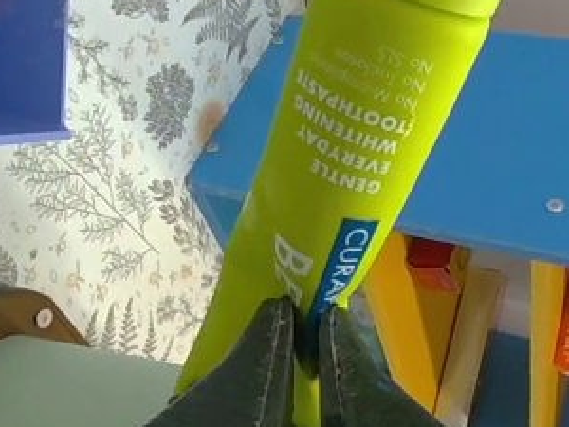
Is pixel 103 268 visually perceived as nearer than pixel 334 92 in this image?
No

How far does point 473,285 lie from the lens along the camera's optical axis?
0.856m

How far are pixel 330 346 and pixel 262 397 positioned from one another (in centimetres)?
2.2

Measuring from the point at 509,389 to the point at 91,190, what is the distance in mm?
612

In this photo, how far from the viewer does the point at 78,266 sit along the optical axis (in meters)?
0.490

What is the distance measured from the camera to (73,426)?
1.140 ft

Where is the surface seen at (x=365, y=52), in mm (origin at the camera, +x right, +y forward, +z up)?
(13, 118, 26)

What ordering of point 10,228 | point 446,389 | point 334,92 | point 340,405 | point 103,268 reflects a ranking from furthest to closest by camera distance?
point 446,389, point 103,268, point 10,228, point 334,92, point 340,405

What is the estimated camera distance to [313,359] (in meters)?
0.108

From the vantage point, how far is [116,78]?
0.490m

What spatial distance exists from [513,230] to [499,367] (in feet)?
1.575

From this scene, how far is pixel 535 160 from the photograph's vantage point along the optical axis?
0.502 m

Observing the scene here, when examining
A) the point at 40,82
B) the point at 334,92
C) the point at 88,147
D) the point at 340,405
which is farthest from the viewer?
the point at 88,147

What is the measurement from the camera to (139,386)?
348mm

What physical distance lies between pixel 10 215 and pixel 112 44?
129 mm

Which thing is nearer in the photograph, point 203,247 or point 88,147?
point 88,147

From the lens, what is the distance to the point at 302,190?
0.427 ft

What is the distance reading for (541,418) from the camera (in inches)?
26.92

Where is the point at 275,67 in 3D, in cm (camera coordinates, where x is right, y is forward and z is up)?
(-0.7, 63.5, 12.4)

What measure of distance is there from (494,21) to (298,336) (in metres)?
0.603

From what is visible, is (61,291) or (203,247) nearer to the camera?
(61,291)

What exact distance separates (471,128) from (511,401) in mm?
477

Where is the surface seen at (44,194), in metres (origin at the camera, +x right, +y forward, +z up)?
(-0.144, 0.452, 0.011)
